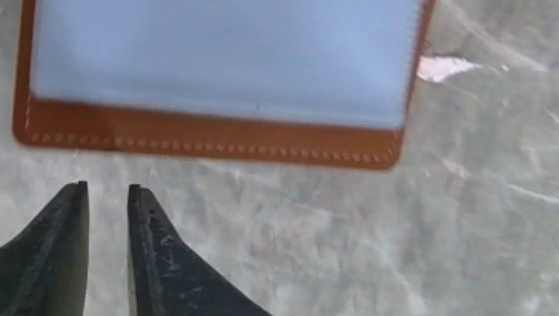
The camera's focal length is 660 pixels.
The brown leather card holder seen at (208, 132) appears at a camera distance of 0.17 m.
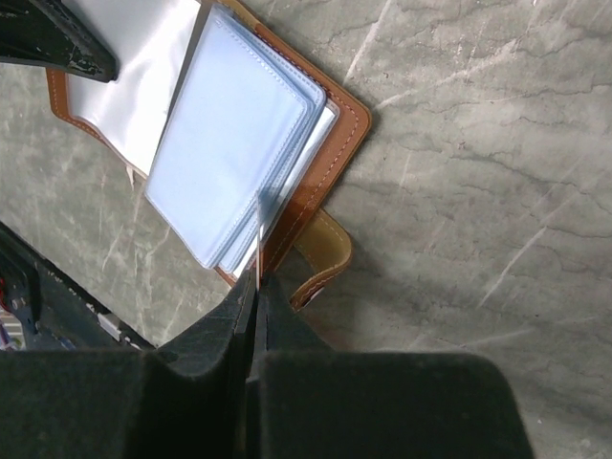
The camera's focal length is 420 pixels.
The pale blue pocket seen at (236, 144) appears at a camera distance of 0.16 m.
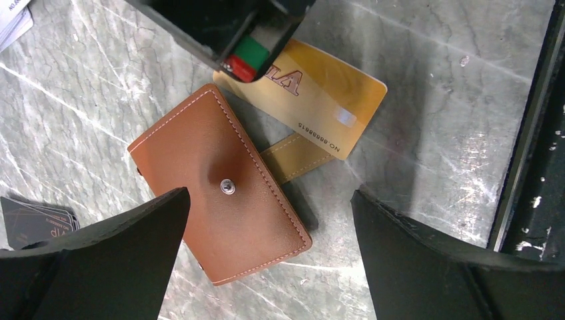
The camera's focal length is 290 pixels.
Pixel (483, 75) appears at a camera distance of 0.12 m.
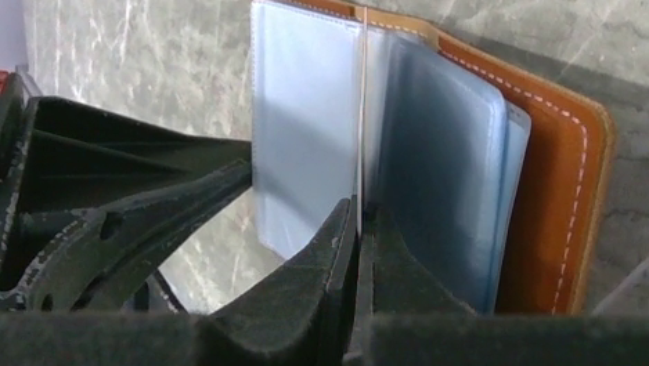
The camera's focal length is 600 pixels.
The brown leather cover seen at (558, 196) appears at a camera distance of 0.11 m.
